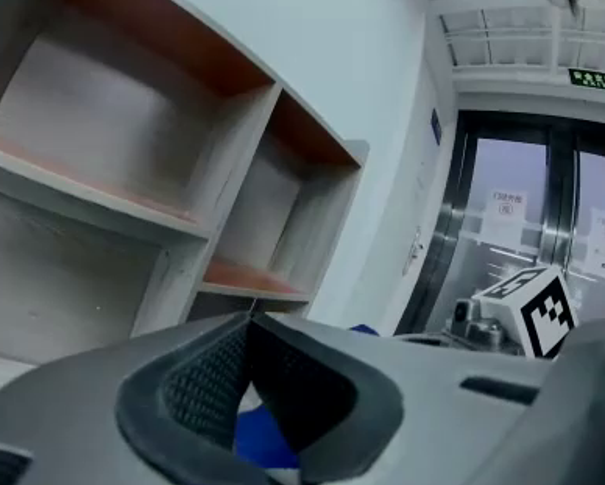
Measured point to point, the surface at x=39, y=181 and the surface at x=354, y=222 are seventy-seven centimetres apart.
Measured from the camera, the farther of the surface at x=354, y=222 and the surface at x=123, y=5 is the surface at x=354, y=222.
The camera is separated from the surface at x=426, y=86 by one hundred twelve centimetres.
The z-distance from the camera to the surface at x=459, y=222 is one hundred eighty-seven centimetres.
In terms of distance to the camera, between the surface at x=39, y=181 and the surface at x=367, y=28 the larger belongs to the surface at x=367, y=28.
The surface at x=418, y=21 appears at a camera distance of eighty-seven centimetres.
